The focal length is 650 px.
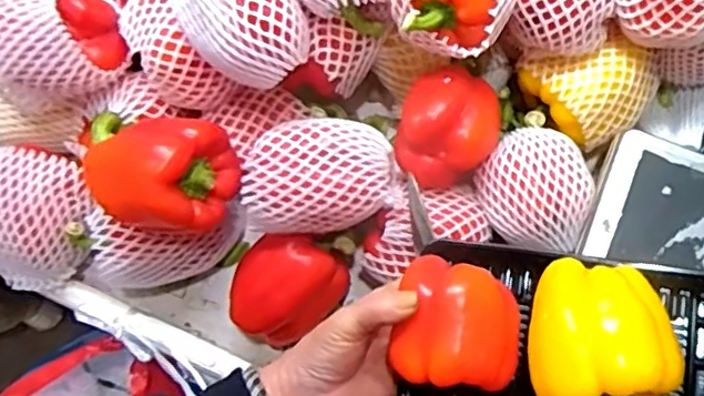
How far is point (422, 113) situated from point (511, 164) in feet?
0.278

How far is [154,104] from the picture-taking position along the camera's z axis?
58.8 centimetres

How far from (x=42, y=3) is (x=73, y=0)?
0.022 metres

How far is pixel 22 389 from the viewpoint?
674 millimetres

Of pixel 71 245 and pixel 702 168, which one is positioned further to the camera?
pixel 71 245

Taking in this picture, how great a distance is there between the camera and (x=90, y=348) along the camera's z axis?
2.177ft

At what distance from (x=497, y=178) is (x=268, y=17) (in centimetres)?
21.5

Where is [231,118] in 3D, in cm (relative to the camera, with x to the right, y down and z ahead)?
(-9.8, -6.9, 58.6)

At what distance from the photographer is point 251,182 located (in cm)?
52.2

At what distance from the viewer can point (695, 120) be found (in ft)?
1.784

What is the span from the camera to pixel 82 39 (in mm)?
558

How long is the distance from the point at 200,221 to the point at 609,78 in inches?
13.80

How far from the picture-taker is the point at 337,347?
0.440 meters

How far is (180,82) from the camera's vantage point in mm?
560

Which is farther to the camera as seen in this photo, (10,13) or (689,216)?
(10,13)

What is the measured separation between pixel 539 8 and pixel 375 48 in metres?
0.148

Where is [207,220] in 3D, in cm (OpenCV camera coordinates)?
(-10.6, 1.7, 53.4)

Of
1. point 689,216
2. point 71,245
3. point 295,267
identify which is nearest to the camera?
point 689,216

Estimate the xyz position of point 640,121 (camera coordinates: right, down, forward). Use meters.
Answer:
(0.273, -0.073, 0.572)

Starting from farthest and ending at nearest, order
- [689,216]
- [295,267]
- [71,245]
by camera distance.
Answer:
[71,245], [295,267], [689,216]

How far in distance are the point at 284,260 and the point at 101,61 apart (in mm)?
218

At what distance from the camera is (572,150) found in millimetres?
519

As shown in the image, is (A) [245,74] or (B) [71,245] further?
(B) [71,245]
